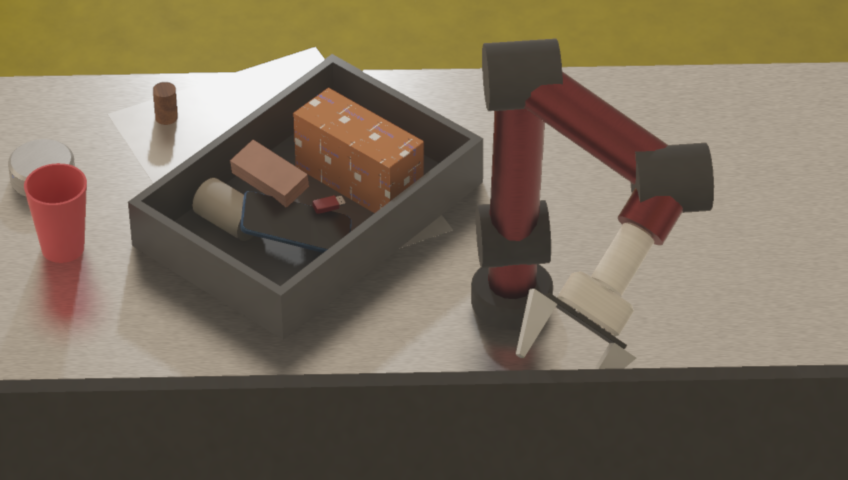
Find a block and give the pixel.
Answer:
[269,173]

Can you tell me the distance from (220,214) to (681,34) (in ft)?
5.105

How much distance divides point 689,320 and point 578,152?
13.30 inches

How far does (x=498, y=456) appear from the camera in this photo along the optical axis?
342.0 centimetres

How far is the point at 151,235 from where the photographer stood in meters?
3.837

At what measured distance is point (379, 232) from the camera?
382.1 cm

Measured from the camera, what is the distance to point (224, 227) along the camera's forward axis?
387.1cm

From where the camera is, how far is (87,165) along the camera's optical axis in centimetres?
399.7

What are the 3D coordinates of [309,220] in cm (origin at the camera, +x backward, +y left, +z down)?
(-386.1, 14.4, -2.4)

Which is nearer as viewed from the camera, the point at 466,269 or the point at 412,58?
the point at 466,269

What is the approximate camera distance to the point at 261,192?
3.952 meters

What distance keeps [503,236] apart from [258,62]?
1562 mm

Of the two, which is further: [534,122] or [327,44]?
[327,44]

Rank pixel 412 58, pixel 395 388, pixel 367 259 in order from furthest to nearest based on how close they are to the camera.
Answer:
pixel 412 58, pixel 367 259, pixel 395 388

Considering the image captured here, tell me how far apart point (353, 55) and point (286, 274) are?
54.87 inches

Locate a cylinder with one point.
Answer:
(220, 206)

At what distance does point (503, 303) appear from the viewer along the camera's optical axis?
3.753 meters

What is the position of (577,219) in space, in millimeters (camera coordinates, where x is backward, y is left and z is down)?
(-3916, -195, -26)

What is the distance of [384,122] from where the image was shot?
12.832 feet
